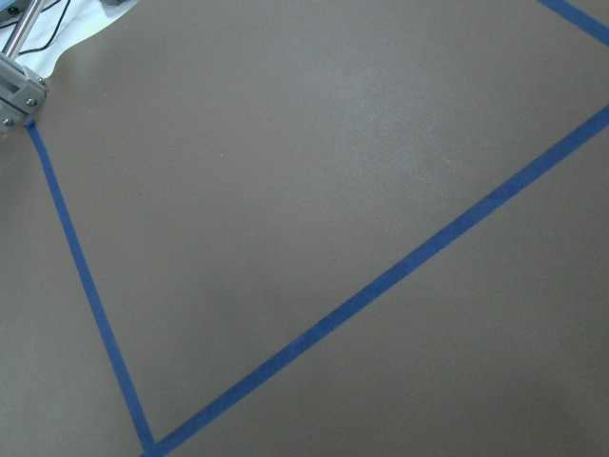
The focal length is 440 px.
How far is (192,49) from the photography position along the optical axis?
0.410 metres

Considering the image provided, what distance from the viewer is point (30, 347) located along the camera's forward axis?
1.187 ft

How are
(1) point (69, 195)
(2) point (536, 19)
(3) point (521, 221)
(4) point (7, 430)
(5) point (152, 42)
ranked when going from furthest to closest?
(5) point (152, 42) > (1) point (69, 195) > (4) point (7, 430) > (2) point (536, 19) > (3) point (521, 221)

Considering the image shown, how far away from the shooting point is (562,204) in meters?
0.252

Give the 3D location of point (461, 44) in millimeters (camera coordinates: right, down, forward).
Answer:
(111, -129, 310)

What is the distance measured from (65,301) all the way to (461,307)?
0.311 metres

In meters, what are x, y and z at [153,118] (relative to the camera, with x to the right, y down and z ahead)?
(-0.137, -0.098, 0.398)

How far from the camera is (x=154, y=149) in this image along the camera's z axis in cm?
38.5

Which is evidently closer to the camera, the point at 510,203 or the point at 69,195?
the point at 510,203

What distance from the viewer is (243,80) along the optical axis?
37.4 centimetres

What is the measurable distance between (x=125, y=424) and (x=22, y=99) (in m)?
0.346

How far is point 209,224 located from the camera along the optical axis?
1.107ft

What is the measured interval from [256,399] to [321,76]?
24.1cm

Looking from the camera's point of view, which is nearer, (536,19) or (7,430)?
(536,19)

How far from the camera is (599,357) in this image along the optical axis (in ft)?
0.730

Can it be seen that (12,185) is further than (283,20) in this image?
Yes

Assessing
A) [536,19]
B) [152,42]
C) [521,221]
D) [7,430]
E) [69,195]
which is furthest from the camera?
[152,42]

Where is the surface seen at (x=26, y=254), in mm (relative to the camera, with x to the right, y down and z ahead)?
(-255, 25, 400)

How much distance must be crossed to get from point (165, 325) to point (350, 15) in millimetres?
282

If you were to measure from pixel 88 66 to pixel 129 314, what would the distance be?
0.279 meters

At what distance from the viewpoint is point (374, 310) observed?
0.271 metres

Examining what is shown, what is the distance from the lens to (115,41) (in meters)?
0.455

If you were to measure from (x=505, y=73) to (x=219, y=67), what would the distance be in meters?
0.235
